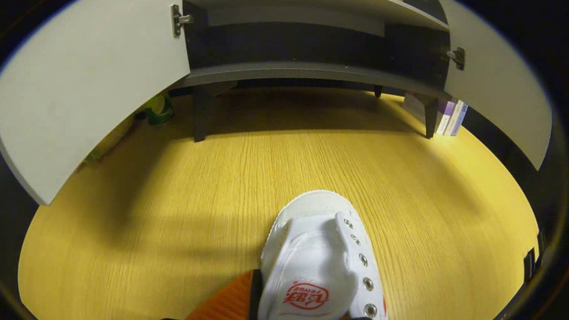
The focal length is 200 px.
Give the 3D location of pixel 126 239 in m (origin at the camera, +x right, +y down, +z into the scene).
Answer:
(-0.185, 0.101, 0.162)

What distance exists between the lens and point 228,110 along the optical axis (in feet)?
1.379

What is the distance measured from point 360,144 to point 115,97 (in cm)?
33.5

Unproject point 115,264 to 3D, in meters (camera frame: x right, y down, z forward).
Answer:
(-0.189, 0.127, 0.133)

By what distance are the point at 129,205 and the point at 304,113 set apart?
0.369m

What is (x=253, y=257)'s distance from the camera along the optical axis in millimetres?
164

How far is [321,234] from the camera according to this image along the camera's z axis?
130 mm

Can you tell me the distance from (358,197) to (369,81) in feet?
0.604

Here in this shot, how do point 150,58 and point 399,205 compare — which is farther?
point 399,205

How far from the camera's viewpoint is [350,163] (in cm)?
28.1

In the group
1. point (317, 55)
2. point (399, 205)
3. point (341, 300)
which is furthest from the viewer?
point (317, 55)

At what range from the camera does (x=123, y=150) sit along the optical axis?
30.3cm

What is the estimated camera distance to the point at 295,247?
4.76 inches

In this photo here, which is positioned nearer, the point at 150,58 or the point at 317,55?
the point at 150,58

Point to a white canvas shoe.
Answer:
(315, 262)

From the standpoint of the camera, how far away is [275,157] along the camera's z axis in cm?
28.8

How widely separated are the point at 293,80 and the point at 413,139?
1.266 feet

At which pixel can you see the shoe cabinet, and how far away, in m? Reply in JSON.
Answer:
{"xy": [303, 72], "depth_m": 0.239}

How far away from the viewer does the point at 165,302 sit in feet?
0.371
